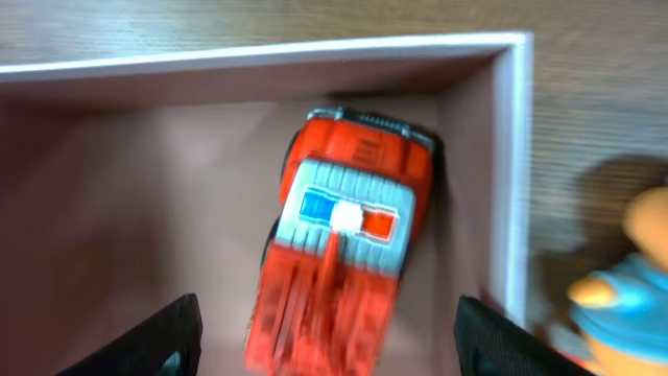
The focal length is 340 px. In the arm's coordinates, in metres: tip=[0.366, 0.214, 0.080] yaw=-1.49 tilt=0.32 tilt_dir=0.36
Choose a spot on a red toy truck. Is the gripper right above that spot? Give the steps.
Red toy truck: at (358, 165)
Going straight down, the gripper lands at: (335, 284)
Gap right in the picture ≈ 0.006 m
Gap up in the picture ≈ 0.039 m
Picture right, in the arm's axes = (cos(yaw), sin(yaw)) = (cos(-1.49), sin(-1.49)) = (0.081, -0.997)
Picture up, in the arm's axes = (-sin(yaw), cos(yaw)) = (0.997, 0.081)
Move = gap right × picture right + gap up × picture up = 0.006 × (0.081, -0.997) + 0.039 × (0.997, 0.081) = (0.039, -0.003) m
New position = tip + move = (0.366, 0.214) + (0.039, -0.003) = (0.405, 0.211) m
Distance to move = √(0.039² + (-0.003)²) = 0.039 m
Lined up (within 0.02 m)? 0.039 ≥ 0.02, so no
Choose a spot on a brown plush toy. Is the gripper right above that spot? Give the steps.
Brown plush toy: at (618, 296)
Going straight down, the gripper lands at: (335, 284)
Gap right in the picture ≈ 0.118 m
Gap up in the picture ≈ -0.018 m
Picture right, in the arm's axes = (cos(yaw), sin(yaw)) = (cos(-1.49), sin(-1.49)) = (0.081, -0.997)
Picture up, in the arm's axes = (-sin(yaw), cos(yaw)) = (0.997, 0.081)
Move = gap right × picture right + gap up × picture up = 0.118 × (0.081, -0.997) + (-0.018) × (0.997, 0.081) = (-0.008, -0.119) m
New position = tip + move = (0.366, 0.214) + (-0.008, -0.119) = (0.358, 0.095) m
Distance to move = √((-0.008)² + (-0.119)²) = 0.119 m
Lined up (within 0.02 m)? 0.119 ≥ 0.02, so no
